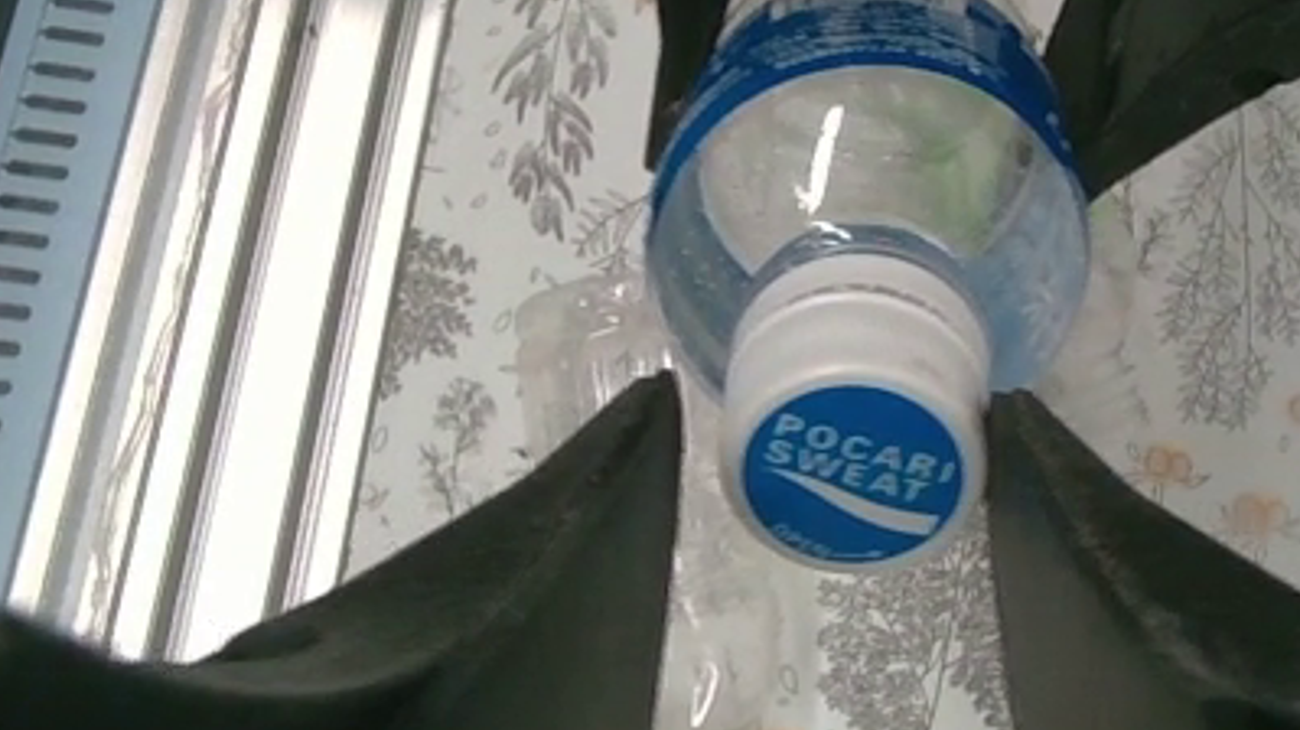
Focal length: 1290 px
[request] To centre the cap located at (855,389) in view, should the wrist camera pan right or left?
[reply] right
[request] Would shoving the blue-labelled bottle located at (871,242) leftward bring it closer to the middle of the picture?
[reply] yes
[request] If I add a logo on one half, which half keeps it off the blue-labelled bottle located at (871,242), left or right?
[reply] left
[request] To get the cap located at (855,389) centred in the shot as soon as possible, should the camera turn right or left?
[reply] right
